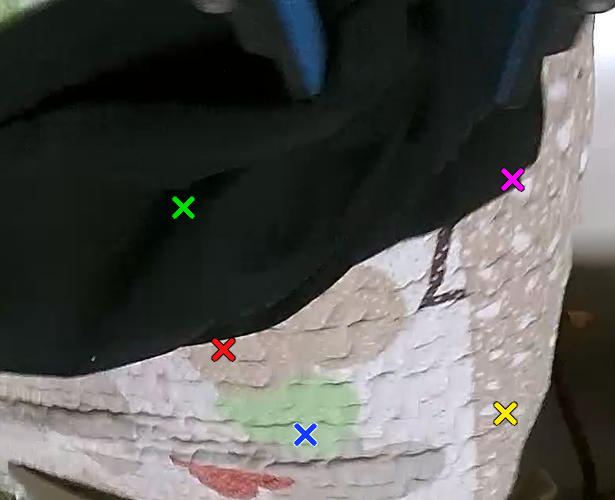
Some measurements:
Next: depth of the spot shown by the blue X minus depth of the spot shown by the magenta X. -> 13.3 cm
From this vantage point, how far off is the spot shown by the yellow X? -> 30.4 cm
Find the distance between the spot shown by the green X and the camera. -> 18.8 cm
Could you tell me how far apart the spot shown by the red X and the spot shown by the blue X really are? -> 8.8 cm
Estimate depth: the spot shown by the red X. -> 27.0 cm
